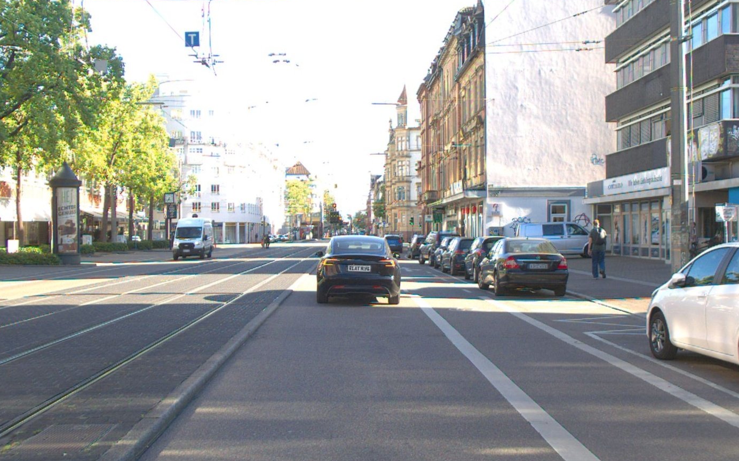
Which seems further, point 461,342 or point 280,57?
point 280,57

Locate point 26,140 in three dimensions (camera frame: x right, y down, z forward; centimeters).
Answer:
(-2133, -533, 5369)

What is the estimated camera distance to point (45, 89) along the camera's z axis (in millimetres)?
50103

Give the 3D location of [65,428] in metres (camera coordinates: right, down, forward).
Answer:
(-2.16, 1.35, 6.15)

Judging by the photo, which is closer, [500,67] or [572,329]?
[572,329]

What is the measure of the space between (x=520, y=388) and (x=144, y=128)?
7278 centimetres

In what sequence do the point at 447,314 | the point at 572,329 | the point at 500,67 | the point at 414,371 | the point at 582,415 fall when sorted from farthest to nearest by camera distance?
1. the point at 500,67
2. the point at 447,314
3. the point at 572,329
4. the point at 414,371
5. the point at 582,415

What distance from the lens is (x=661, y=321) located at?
11149 mm

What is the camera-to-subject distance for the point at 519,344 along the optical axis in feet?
39.3

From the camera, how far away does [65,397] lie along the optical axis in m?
7.36

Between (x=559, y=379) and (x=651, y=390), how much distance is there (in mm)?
952

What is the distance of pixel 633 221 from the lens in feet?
146

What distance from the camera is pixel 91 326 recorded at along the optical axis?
1345cm

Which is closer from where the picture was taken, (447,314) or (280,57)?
(447,314)

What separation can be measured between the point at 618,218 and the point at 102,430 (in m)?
43.4

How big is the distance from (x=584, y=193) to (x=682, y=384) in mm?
45440

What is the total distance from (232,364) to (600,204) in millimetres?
46405

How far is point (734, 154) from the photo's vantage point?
3166cm

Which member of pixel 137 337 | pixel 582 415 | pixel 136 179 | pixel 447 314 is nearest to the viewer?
pixel 582 415

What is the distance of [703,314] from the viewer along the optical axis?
395 inches

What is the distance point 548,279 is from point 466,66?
39.8m

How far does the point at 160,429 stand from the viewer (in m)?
6.47

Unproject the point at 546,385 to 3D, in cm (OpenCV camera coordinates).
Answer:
(179, 149, 870)
